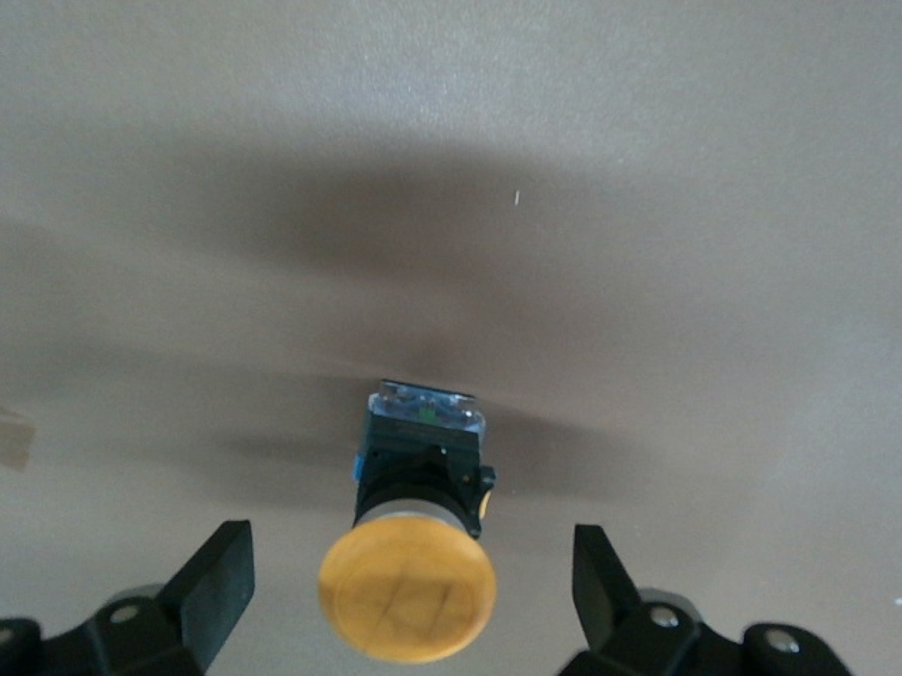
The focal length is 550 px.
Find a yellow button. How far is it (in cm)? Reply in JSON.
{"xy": [405, 580], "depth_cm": 11.3}
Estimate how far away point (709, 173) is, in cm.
16.1
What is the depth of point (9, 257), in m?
0.163
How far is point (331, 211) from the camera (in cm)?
16.2
